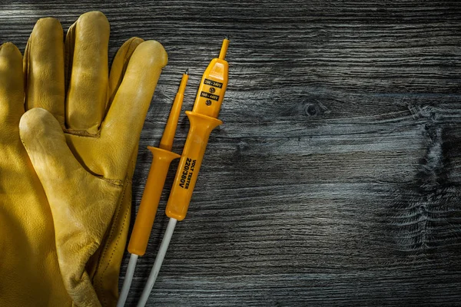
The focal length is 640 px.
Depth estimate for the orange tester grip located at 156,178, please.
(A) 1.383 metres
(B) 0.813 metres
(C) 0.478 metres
(C) 0.478 metres
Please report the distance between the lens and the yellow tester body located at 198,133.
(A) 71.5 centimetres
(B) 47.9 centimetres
(B) 47.9 centimetres
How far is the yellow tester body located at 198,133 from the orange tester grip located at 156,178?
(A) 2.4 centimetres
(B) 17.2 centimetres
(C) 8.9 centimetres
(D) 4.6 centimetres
(D) 4.6 centimetres
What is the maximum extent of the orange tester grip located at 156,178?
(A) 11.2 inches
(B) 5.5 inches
(B) 5.5 inches
